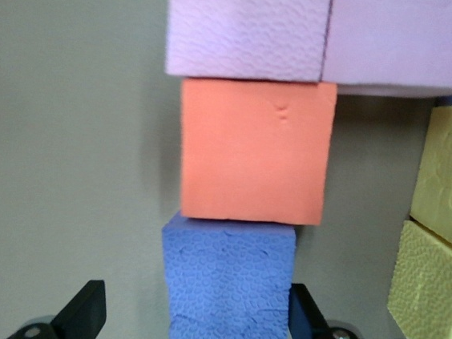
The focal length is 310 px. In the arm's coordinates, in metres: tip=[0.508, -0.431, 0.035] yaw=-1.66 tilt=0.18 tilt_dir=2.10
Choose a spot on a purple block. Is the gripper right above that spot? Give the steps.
Purple block: pixel (242, 32)
Going straight down, the gripper lands at: (197, 299)
Gap right in the image ~ 0.026 m
Gap up in the image ~ 0.125 m
Image right, in the arm's axes = (cos(yaw), sin(yaw)) = (cos(-1.66), sin(-1.66)) = (-0.089, -0.996)
Image up, in the arm's axes = (-sin(yaw), cos(yaw)) = (0.996, -0.089)
Move = gap right * image right + gap up * image up = 0.026 * (-0.089, -0.996) + 0.125 * (0.996, -0.089) = (0.122, -0.037) m
Goal = tip + move = (0.508, -0.431) + (0.122, -0.037) = (0.630, -0.468) m
Length of the move = sqrt(0.122**2 + (-0.037)**2) = 0.127 m
Lined up (within 0.02 m)? 0.127 >= 0.02, so no
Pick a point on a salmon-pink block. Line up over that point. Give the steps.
Salmon-pink block: pixel (256, 136)
Going straight down, the gripper lands at: (197, 299)
Gap right in the image ~ 0.031 m
Gap up in the image ~ 0.086 m
Image right, in the arm's axes = (cos(yaw), sin(yaw)) = (cos(-1.66), sin(-1.66)) = (-0.089, -0.996)
Image up, in the arm's axes = (-sin(yaw), cos(yaw)) = (0.996, -0.089)
Move = gap right * image right + gap up * image up = 0.031 * (-0.089, -0.996) + 0.086 * (0.996, -0.089) = (0.083, -0.039) m
Goal = tip + move = (0.508, -0.431) + (0.083, -0.039) = (0.591, -0.470) m
Length of the move = sqrt(0.083**2 + (-0.039)**2) = 0.092 m
Lined up before moving (within 0.02 m)? 0.092 >= 0.02, so no
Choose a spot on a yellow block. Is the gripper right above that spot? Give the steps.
Yellow block: pixel (441, 200)
Going straight down, the gripper lands at: (197, 299)
Gap right in the image ~ 0.122 m
Gap up in the image ~ 0.052 m
Image right, in the arm's axes = (cos(yaw), sin(yaw)) = (cos(-1.66), sin(-1.66)) = (-0.089, -0.996)
Image up, in the arm's axes = (-sin(yaw), cos(yaw)) = (0.996, -0.089)
Move = gap right * image right + gap up * image up = 0.122 * (-0.089, -0.996) + 0.052 * (0.996, -0.089) = (0.041, -0.126) m
Goal = tip + move = (0.508, -0.431) + (0.041, -0.126) = (0.549, -0.557) m
Length of the move = sqrt(0.041**2 + (-0.126)**2) = 0.133 m
Lined up (within 0.02 m)? 0.133 >= 0.02, so no
